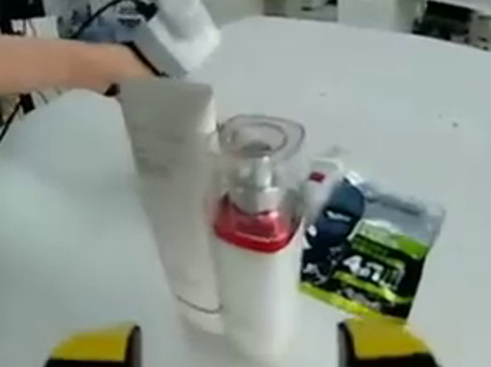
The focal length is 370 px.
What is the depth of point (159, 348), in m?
0.24
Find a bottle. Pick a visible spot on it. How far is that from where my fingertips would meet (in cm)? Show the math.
Where the fingertips would meet: at (272, 312), depth ≈ 12.8 cm
Bottle: at (258, 174), depth ≈ 15.1 cm
Ahead = object depth - fingertip depth = 15.1 - 12.8 = 2.3 cm
Right of the fingertips ≈ -0.4 cm
Down from the fingertips ≈ -5.1 cm
Distance = √(ahead² + right² + down²) = √(2.3² + (-0.4)² + (-5.1)²) = 5.6 cm
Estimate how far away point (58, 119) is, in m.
0.59
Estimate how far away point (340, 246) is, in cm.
30.7
